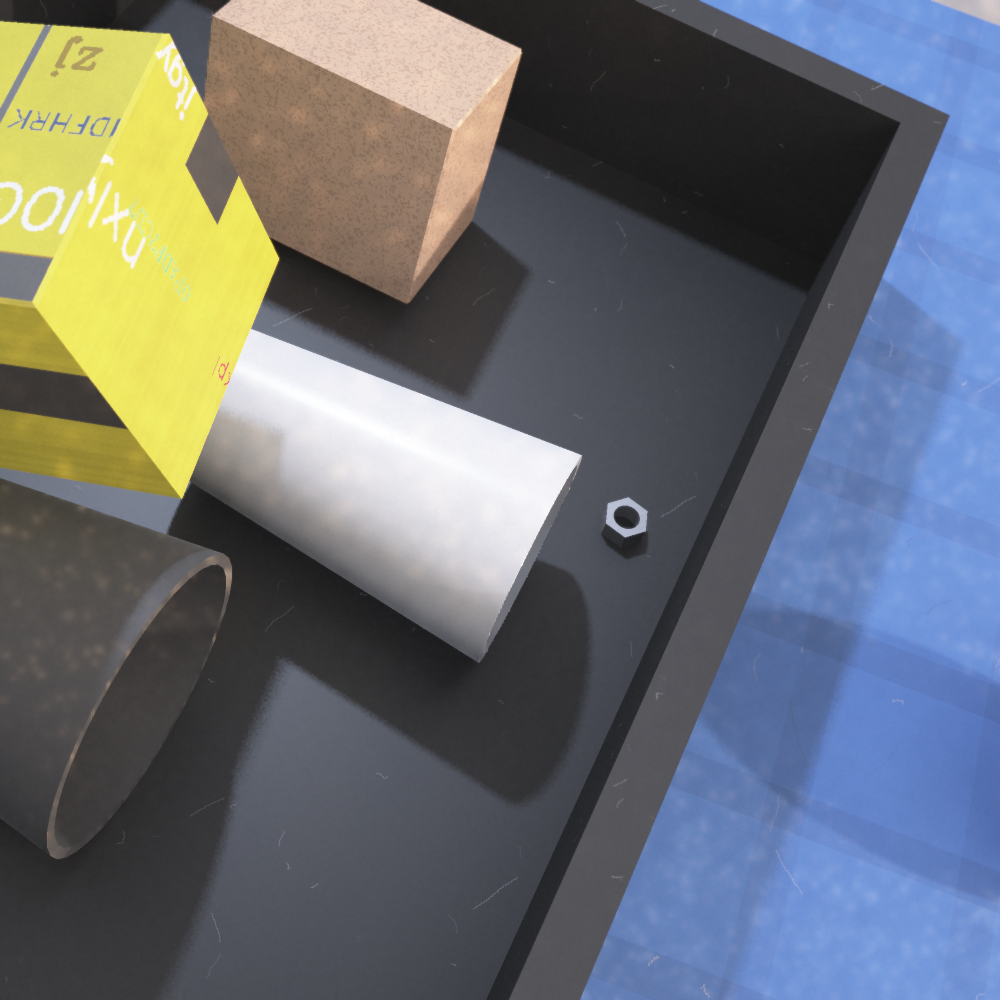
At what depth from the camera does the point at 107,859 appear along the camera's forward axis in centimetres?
37.8

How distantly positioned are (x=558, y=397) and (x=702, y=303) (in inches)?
2.80

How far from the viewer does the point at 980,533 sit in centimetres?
48.6

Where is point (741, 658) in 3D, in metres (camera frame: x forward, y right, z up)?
(0.446, 0.074, -0.049)

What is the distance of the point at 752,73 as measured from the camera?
0.482 m

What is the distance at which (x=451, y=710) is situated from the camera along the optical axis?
417mm

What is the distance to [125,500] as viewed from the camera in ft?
1.420

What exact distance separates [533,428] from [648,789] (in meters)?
0.165

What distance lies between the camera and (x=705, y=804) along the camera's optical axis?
0.419 meters

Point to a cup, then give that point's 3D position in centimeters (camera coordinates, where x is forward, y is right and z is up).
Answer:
(386, 486), at (38.4, -3.0, 0.4)

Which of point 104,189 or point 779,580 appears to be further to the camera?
point 779,580

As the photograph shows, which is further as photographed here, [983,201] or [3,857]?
[983,201]

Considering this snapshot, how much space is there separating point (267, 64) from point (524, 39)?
0.373 ft

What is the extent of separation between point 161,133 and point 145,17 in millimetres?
260

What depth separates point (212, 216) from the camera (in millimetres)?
331

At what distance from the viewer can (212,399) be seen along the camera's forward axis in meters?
0.345

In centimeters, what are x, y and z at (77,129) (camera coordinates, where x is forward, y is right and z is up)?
(29.2, -8.5, 7.5)

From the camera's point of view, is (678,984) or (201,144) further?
(678,984)

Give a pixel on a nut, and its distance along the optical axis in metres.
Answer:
(628, 512), 0.458 metres
